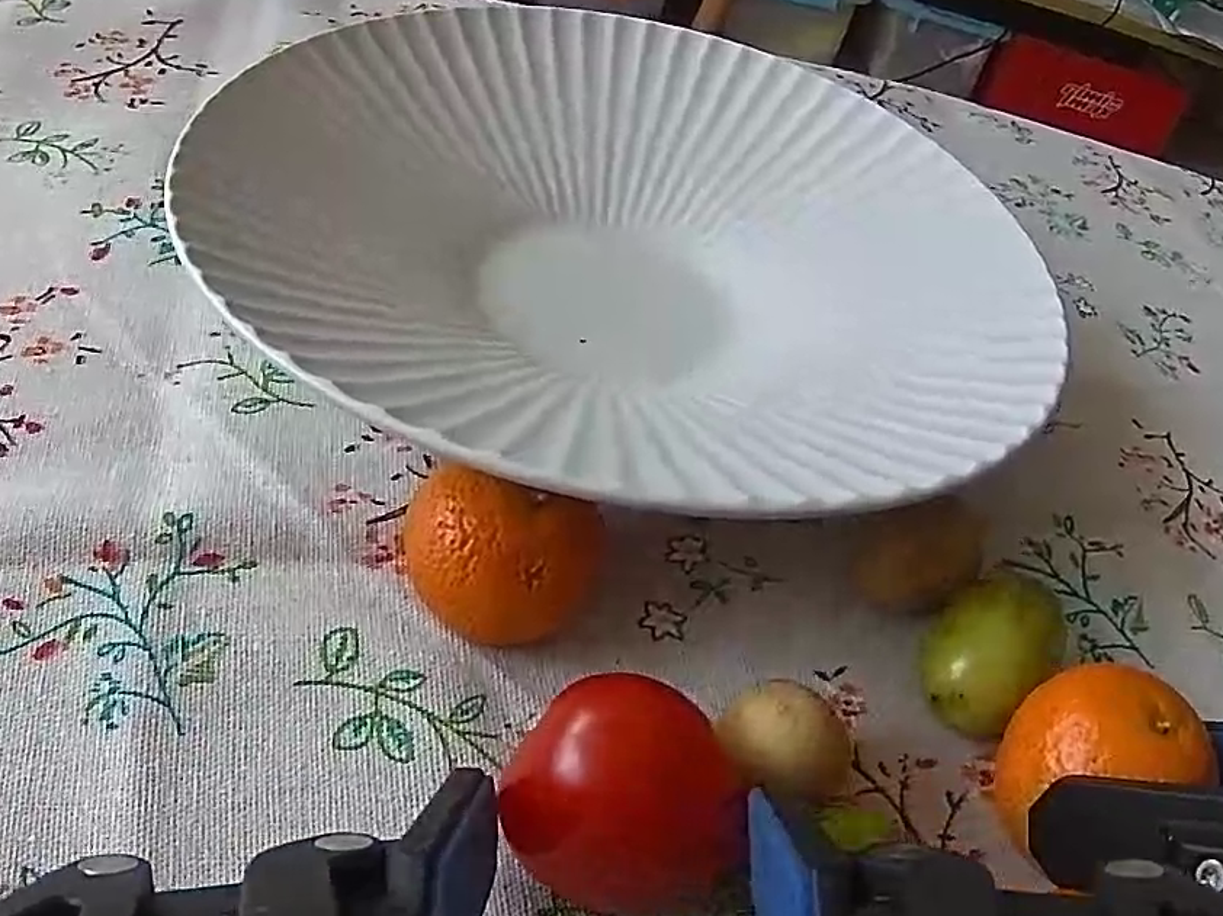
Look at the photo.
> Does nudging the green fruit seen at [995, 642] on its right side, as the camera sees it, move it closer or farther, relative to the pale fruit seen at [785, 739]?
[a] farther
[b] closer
b
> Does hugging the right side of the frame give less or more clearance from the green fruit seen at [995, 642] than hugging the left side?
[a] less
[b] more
a
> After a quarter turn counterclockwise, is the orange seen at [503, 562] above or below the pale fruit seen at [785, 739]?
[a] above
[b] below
b
